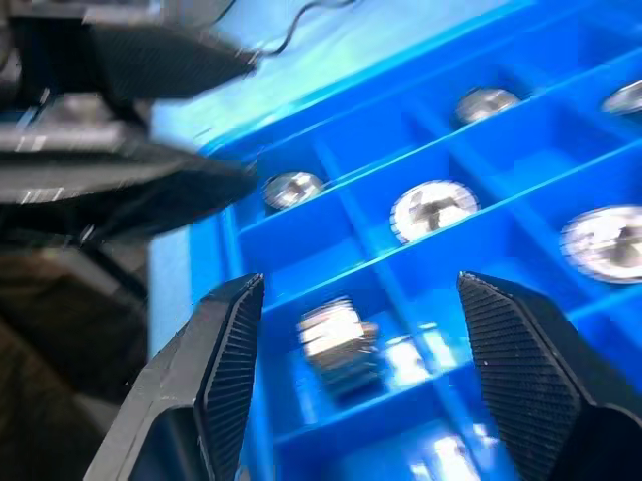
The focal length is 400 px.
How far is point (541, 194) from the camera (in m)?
0.153
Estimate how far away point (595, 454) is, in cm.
6.1
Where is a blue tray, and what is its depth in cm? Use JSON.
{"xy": [552, 159], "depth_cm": 19.4}
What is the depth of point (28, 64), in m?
0.110
